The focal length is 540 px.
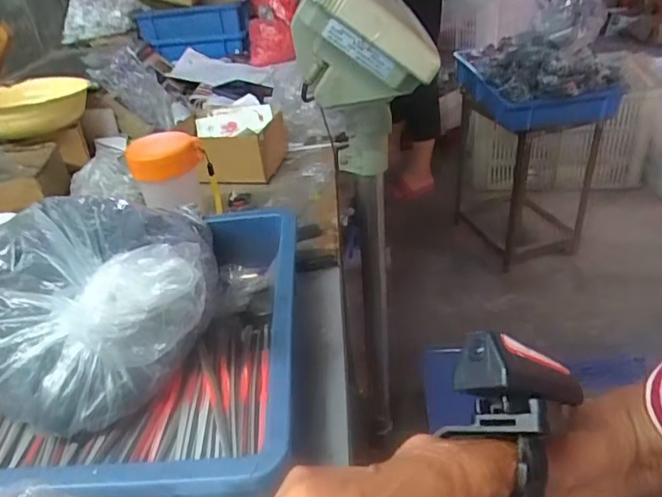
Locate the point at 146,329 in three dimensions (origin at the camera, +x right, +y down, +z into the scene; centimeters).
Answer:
(-11.9, 5.2, 34.5)

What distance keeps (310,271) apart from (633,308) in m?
1.14

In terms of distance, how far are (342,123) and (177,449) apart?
0.59 metres

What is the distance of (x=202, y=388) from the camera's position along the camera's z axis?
1.184ft

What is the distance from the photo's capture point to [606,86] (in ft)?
3.99

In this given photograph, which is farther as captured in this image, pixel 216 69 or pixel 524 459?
pixel 216 69

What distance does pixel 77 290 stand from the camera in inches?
13.17

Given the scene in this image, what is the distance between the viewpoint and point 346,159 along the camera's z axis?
0.73 meters

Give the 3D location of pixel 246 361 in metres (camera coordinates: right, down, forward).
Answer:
(-0.058, 0.077, 0.370)

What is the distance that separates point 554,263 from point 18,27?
1511 millimetres

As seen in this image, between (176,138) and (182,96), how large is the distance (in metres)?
0.59

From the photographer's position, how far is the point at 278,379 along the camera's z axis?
1.151ft

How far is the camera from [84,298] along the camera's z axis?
1.086 ft

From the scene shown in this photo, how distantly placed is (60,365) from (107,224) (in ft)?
0.34

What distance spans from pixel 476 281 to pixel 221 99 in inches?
36.04

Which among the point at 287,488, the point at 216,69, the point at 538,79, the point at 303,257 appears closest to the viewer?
the point at 287,488

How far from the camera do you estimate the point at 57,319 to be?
0.33 metres

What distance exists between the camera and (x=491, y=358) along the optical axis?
266 millimetres

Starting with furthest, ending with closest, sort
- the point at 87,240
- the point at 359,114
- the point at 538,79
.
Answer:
the point at 538,79 > the point at 359,114 > the point at 87,240

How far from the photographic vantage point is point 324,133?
851 millimetres

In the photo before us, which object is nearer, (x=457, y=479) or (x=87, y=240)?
(x=457, y=479)

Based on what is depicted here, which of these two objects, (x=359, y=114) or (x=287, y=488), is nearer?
(x=287, y=488)

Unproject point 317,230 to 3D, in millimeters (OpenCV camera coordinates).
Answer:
(-16, -21, 639)
